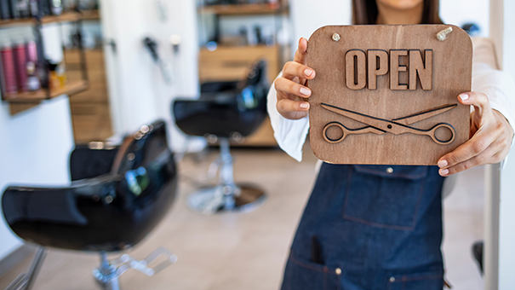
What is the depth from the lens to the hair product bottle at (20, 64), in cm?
285.0
